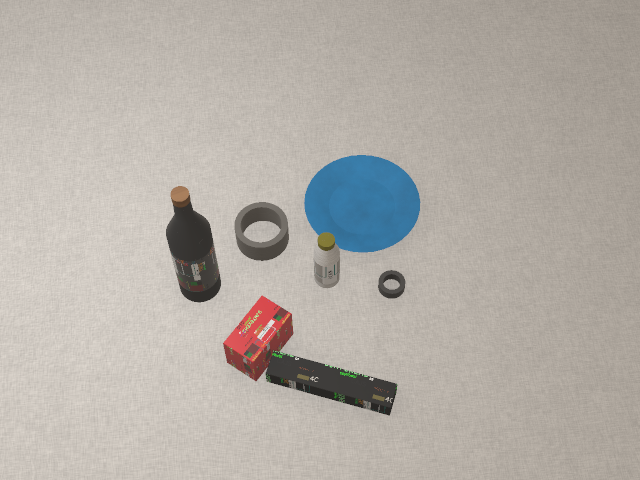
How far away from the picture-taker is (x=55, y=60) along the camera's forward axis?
2.262 metres

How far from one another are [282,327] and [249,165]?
40.3cm

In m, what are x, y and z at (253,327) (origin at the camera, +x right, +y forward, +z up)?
(-0.113, 1.848, -0.149)

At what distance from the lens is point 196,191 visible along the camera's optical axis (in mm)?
2089

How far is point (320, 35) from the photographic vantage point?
7.502 ft

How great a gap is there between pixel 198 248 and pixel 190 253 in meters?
0.017

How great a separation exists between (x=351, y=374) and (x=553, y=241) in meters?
0.476

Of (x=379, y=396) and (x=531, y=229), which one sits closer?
(x=379, y=396)

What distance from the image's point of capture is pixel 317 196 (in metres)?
2.065

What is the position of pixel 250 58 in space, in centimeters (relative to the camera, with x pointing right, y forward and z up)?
(-14.5, 225.7, 37.8)

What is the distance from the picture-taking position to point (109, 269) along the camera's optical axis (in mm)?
2003

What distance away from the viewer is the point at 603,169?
2.101m

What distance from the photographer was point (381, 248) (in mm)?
1998

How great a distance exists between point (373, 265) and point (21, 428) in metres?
0.684

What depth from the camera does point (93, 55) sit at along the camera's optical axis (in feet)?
7.440

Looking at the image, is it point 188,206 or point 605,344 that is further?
point 605,344

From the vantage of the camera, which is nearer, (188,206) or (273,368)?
(188,206)
